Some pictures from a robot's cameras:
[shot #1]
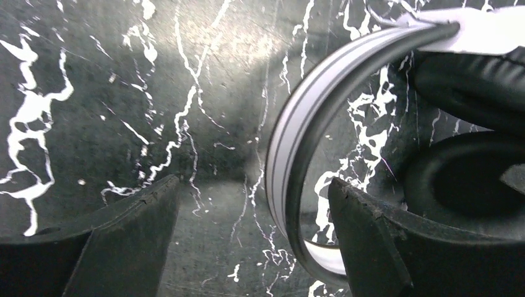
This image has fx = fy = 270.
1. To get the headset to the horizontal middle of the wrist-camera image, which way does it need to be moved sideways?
Left.
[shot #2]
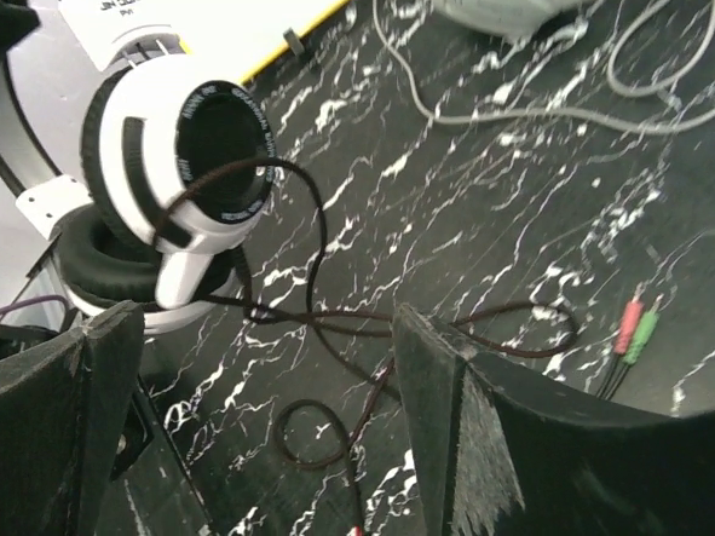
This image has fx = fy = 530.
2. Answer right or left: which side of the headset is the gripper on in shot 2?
Right.
